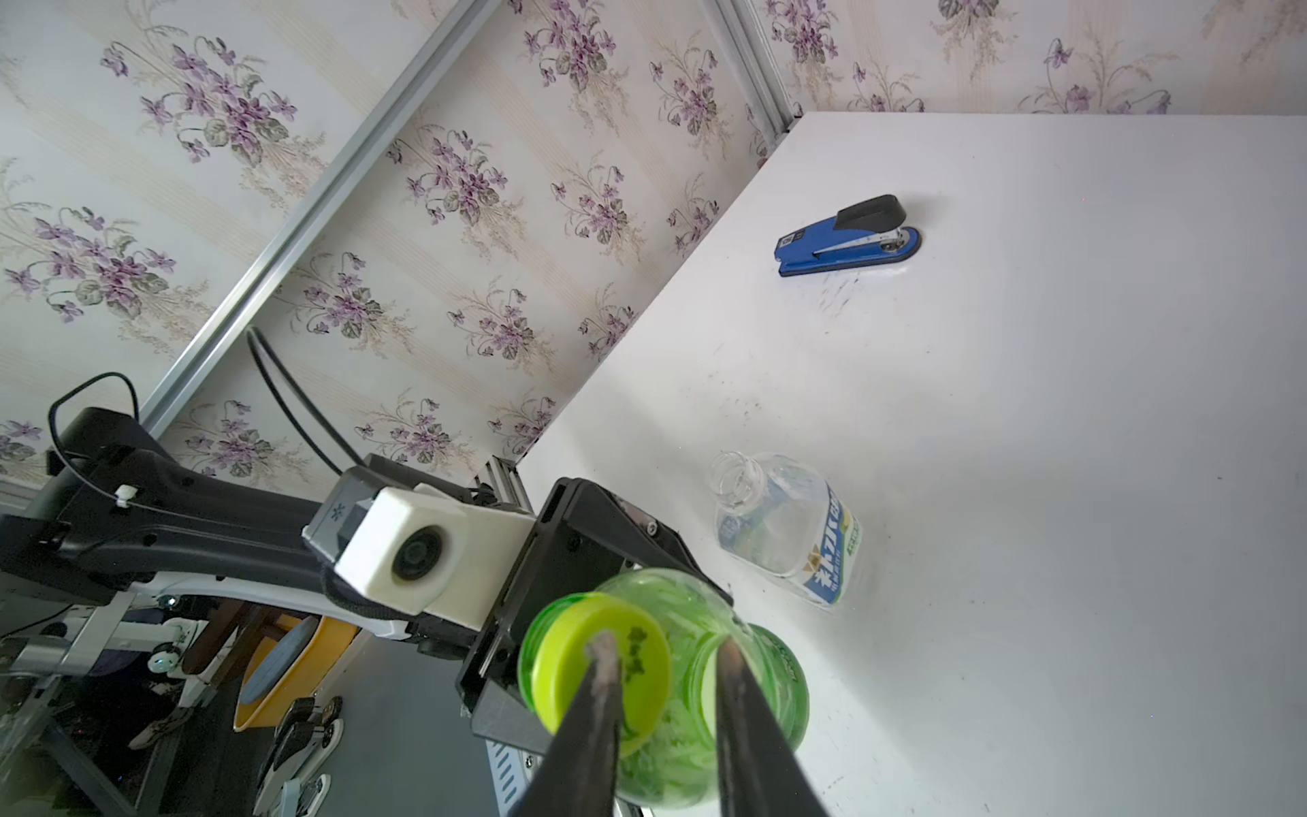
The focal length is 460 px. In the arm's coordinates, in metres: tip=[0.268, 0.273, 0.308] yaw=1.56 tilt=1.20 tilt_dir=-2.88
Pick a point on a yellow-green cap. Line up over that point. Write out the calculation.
Yellow-green cap: pixel (596, 614)
Spot straight below the gripper: (934, 746)
Offset right in the image: about -0.011 m
Offset up in the image: about 0.009 m
Image right, in the arm's axes = (cos(yaw), sin(yaw)) = (cos(1.56), sin(1.56)) = (0.011, 1.000)
Image up, in the arm's axes = (-sin(yaw), cos(yaw)) = (-1.000, 0.011)
Move = offset right * image right + offset up * image up = -0.011 * (0.011, 1.000) + 0.009 * (-1.000, 0.011) = (-0.009, -0.011) m
Target = tip + move = (0.268, 0.273) + (-0.009, -0.011) = (0.259, 0.262) m
Length of the move = sqrt((-0.009)^2 + (-0.011)^2) = 0.014 m
Lined up already (within 0.02 m)? 0.014 < 0.02, so yes
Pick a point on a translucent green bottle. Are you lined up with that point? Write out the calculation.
Translucent green bottle: pixel (647, 619)
Spot straight below the gripper: (934, 746)
Offset right in the image: about -0.006 m
Offset up in the image: about 0.010 m
Image right, in the arm's axes = (cos(yaw), sin(yaw)) = (cos(1.56), sin(1.56)) = (0.011, 1.000)
Image up, in the arm's axes = (-sin(yaw), cos(yaw)) = (-1.000, 0.011)
Move = offset right * image right + offset up * image up = -0.006 * (0.011, 1.000) + 0.010 * (-1.000, 0.011) = (-0.010, -0.006) m
Target = tip + move = (0.268, 0.273) + (-0.010, -0.006) = (0.258, 0.267) m
Length of the move = sqrt((-0.010)^2 + (-0.006)^2) = 0.012 m
Lined up (within 0.02 m)? 0.012 < 0.02, so yes
